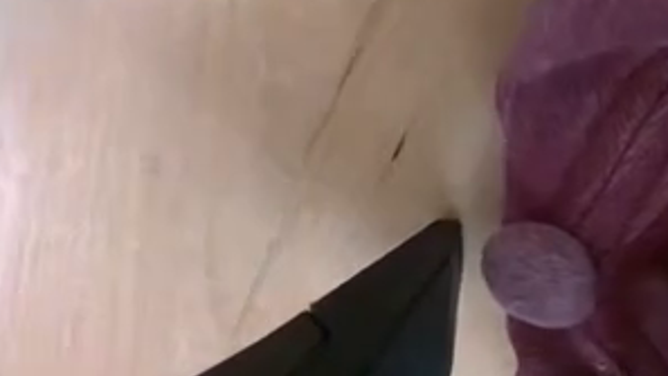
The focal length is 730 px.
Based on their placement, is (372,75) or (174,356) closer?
(372,75)

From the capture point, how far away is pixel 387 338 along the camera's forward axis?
0.239ft

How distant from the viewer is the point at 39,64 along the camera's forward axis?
0.288 ft

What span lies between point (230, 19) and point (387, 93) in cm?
2.0

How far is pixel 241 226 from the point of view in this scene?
0.322 ft

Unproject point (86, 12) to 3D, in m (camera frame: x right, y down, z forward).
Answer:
(-0.026, -0.019, 0.084)

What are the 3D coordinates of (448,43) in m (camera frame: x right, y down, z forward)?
(0.014, -0.017, 0.085)

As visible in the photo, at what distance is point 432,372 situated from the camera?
0.312 feet

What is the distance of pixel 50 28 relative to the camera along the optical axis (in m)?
0.09

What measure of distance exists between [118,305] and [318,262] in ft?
0.09

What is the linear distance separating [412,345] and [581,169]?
31 millimetres

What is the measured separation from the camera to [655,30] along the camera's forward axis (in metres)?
0.08

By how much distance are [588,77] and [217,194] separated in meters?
0.05

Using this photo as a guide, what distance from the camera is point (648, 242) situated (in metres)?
0.09

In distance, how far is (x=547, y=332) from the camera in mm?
102

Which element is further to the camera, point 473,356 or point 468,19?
point 473,356

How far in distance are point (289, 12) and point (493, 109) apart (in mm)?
28

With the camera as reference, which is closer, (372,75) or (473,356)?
(372,75)

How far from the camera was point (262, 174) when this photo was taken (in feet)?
0.31

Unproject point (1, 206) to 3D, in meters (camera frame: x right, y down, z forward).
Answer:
(-0.039, 0.002, 0.097)

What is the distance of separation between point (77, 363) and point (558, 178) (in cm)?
6.9
